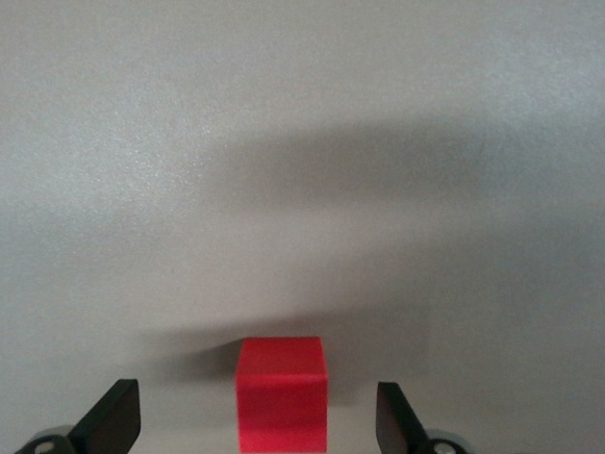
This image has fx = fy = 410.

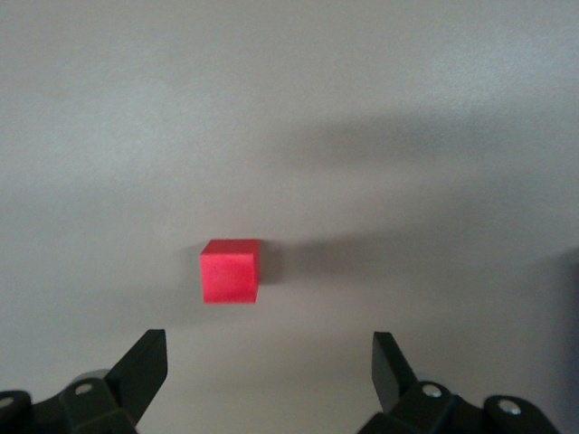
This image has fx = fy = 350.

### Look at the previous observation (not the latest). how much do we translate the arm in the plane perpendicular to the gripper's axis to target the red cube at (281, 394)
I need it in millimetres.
Right: 9 mm and up: 15 mm

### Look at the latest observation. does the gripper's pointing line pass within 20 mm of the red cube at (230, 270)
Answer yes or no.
No

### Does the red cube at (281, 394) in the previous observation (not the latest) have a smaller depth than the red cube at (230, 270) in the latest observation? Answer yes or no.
Yes

